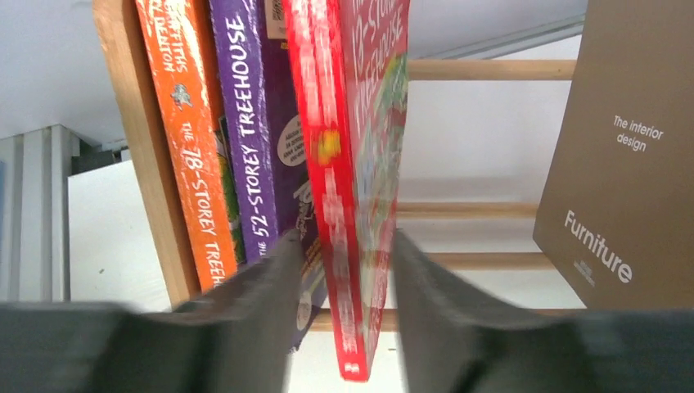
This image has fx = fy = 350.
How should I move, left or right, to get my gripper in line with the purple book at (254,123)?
left

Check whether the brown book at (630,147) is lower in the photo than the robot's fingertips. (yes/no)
no

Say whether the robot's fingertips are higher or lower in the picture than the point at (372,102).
lower

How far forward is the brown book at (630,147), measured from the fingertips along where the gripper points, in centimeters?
~6.7 cm

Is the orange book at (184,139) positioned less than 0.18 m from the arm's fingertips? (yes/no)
yes

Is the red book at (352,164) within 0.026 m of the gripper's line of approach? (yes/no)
no

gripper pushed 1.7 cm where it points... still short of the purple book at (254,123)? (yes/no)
yes

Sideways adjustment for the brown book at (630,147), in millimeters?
163 mm to the right

